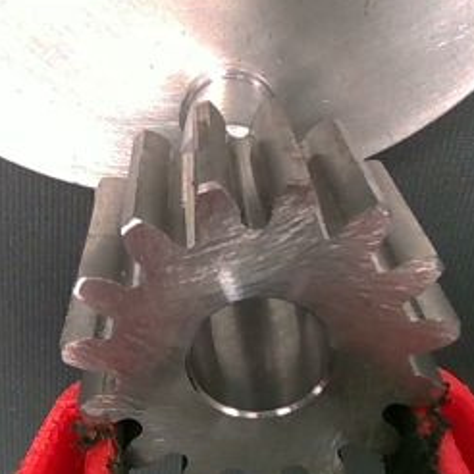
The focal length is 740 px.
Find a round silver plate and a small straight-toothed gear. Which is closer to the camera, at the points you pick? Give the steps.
Round silver plate: pixel (52, 33), depth ~ 11.9 cm
Small straight-toothed gear: pixel (185, 351), depth ~ 7.5 cm
Depths: 7.5 < 11.9
Closer: small straight-toothed gear
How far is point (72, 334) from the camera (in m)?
0.07
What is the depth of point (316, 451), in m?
0.08
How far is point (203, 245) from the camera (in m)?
0.07
